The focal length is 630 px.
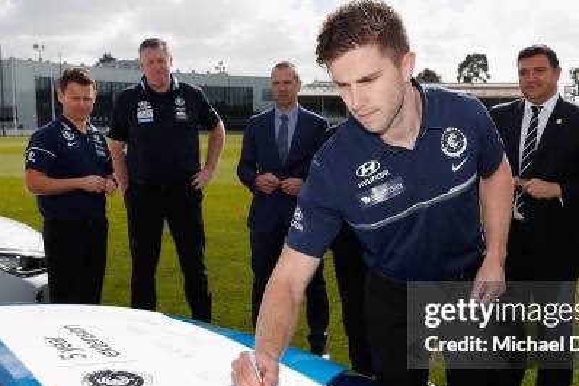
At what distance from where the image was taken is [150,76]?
516cm

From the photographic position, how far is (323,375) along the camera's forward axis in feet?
6.66

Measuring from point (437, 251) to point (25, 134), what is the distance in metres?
66.1

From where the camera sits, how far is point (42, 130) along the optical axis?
445 cm

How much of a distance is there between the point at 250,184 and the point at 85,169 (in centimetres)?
118

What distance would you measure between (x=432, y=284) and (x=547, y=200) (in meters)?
1.59

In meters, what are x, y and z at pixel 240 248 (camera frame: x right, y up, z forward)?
(-0.65, -0.75, 8.59)

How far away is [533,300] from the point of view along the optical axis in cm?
377

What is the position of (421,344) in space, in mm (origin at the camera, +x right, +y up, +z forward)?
(504, -578, 2369)

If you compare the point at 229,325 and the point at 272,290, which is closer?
the point at 272,290

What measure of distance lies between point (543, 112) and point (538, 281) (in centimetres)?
100

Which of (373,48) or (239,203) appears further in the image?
(239,203)

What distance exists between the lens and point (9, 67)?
7657cm

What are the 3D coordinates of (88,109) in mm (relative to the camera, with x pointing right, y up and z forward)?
(-1390, 570, 4510)

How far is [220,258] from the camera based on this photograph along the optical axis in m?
7.98

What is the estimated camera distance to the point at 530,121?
12.2 feet

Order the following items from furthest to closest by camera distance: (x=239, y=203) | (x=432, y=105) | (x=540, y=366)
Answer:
1. (x=239, y=203)
2. (x=540, y=366)
3. (x=432, y=105)

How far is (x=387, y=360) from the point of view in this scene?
7.73ft

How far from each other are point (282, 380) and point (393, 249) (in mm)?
661

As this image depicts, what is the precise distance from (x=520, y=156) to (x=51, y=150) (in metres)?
3.07

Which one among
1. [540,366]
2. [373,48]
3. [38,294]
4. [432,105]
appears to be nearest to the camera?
[373,48]

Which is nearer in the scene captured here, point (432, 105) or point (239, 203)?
point (432, 105)

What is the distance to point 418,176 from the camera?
86.6 inches
